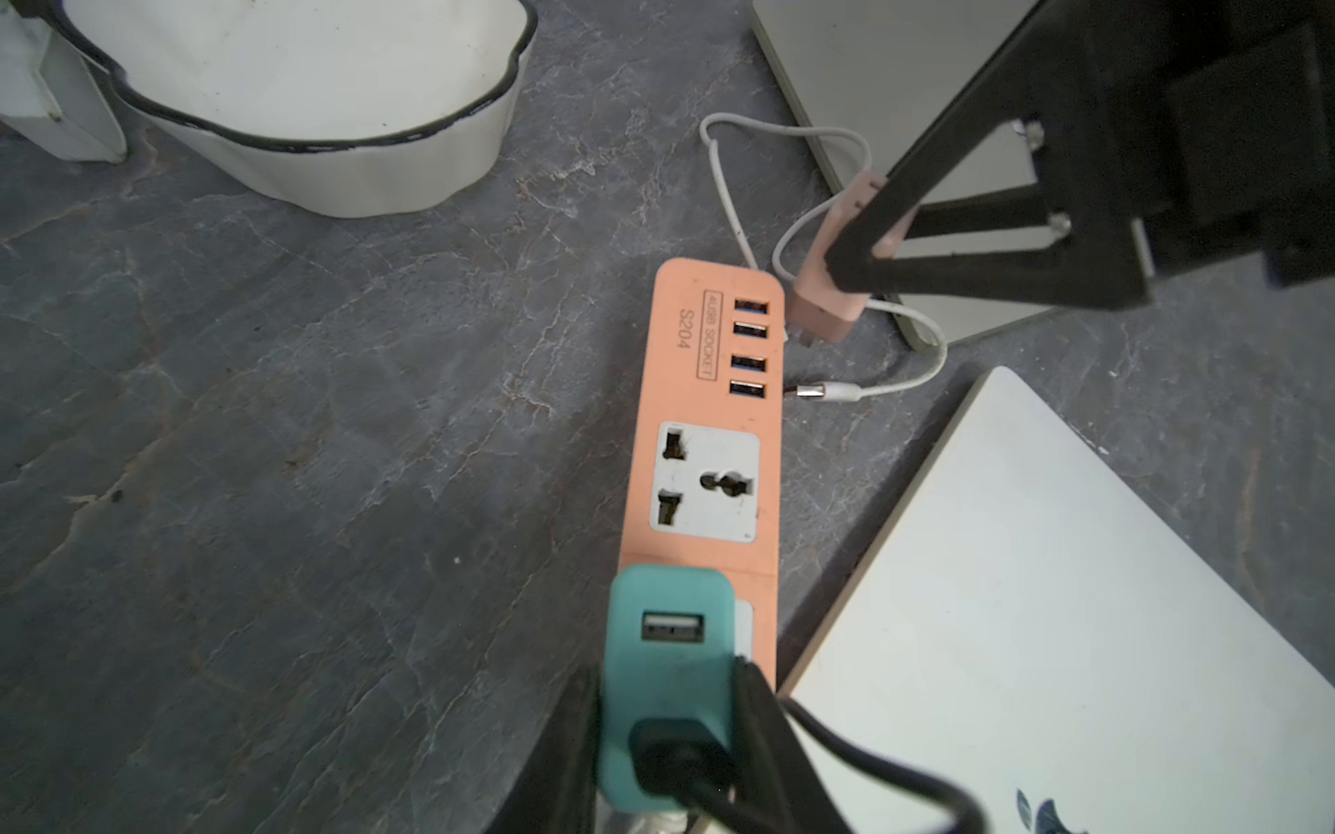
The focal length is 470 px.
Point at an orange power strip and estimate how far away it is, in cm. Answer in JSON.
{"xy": [701, 505], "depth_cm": 14.5}
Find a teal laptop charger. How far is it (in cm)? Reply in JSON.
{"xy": [674, 606], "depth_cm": 9.3}
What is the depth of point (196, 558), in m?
0.140
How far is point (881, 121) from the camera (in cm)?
25.4
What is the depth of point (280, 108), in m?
0.179
